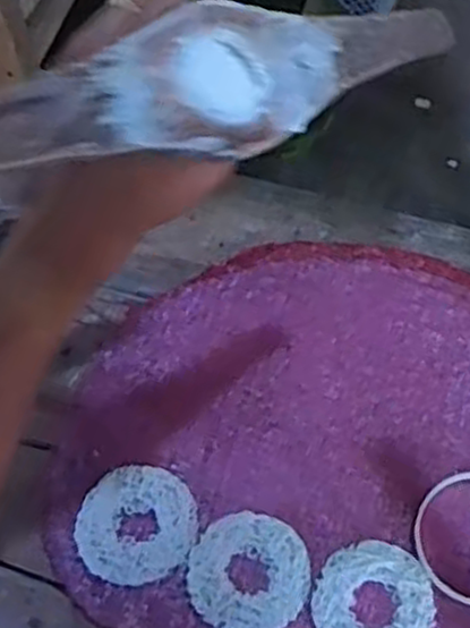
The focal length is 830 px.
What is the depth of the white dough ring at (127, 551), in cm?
57.3
